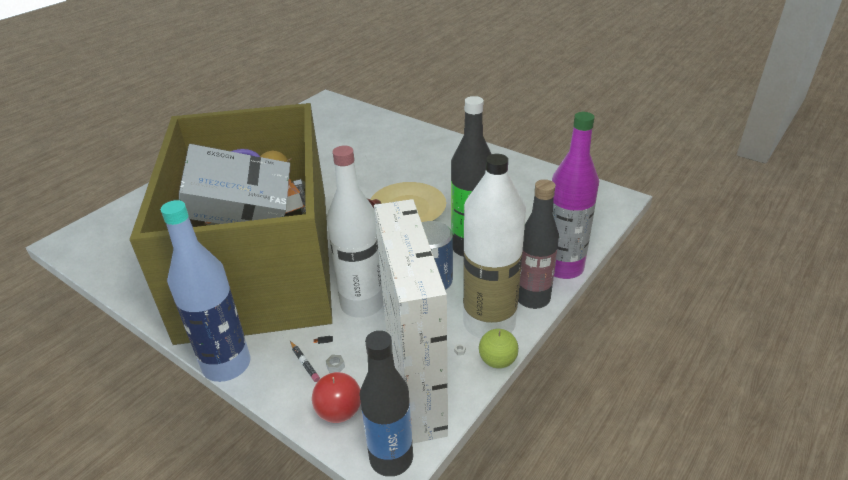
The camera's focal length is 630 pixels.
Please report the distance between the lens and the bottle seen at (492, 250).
0.897 m from the camera.
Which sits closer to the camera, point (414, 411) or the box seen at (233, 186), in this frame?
Point (414, 411) sits closer.
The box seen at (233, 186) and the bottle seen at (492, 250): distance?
Straight line: 0.403 m.
